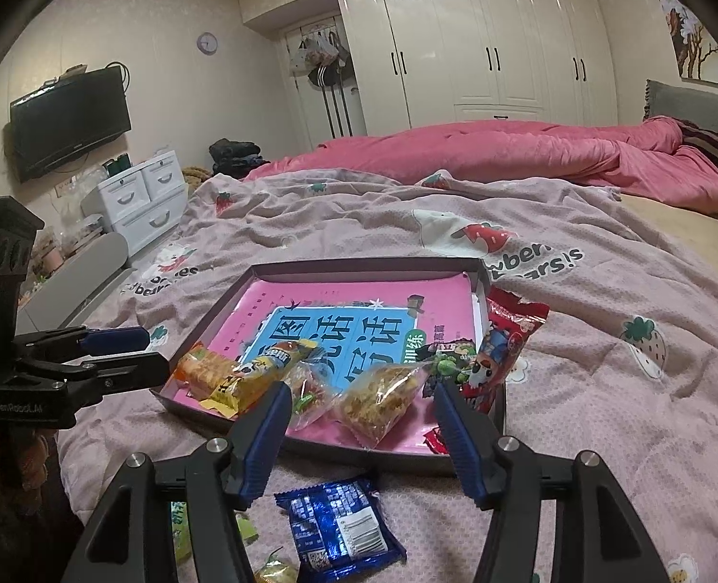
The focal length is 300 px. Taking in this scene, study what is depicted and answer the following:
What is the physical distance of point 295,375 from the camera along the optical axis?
0.669 feet

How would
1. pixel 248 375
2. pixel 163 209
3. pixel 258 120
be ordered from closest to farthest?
pixel 248 375, pixel 163 209, pixel 258 120

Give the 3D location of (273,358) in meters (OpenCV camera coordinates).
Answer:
(-0.071, 0.054, 0.232)

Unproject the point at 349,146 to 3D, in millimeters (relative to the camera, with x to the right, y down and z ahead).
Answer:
(-32, -463, 856)

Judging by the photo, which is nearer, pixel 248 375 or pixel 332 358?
pixel 248 375

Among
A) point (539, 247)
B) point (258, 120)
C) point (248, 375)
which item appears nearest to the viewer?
point (248, 375)

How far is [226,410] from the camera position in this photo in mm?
184

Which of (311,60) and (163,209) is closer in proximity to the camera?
(163,209)

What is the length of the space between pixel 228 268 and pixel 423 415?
1.222 ft

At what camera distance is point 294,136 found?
9.952 feet

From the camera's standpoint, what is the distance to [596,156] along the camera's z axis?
1.846 feet

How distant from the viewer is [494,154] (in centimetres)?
61.0

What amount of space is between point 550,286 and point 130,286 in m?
0.70

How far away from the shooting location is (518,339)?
0.14 metres

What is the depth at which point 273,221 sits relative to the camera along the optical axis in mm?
525

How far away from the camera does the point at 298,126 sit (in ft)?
9.95

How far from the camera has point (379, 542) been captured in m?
0.11

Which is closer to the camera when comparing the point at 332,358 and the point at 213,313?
the point at 332,358

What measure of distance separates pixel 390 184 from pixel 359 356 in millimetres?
494

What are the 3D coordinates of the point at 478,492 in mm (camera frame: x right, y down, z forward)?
(31, 52, 59)

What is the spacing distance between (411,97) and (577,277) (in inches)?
97.94

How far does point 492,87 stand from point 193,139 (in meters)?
2.40

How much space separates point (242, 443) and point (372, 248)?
0.38 metres
